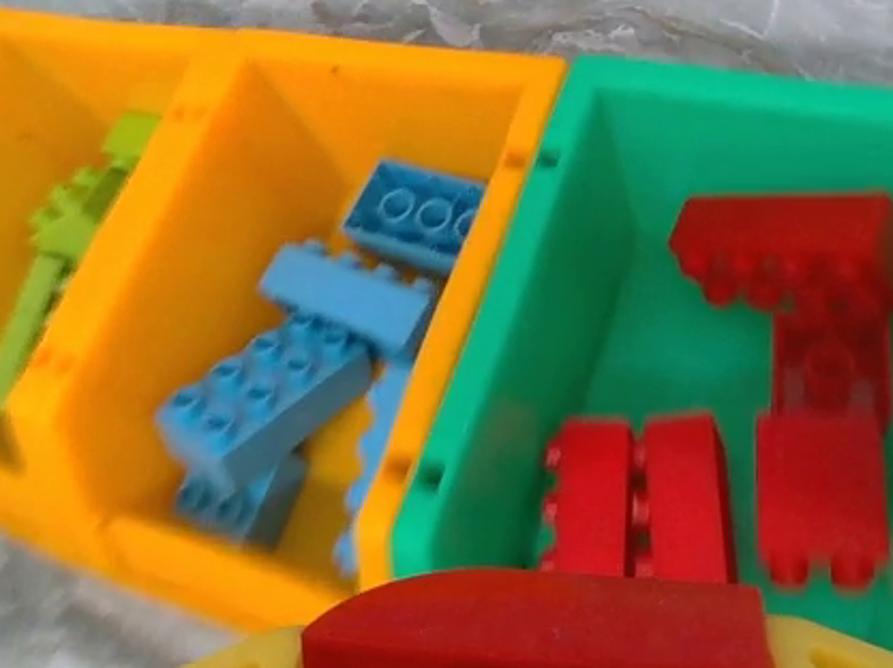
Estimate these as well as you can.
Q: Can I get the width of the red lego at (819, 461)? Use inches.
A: About 1.2 inches.
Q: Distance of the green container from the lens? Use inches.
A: About 10.2 inches.
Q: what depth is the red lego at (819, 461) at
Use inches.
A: About 8.5 inches.
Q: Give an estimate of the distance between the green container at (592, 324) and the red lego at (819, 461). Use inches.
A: About 3.2 inches.
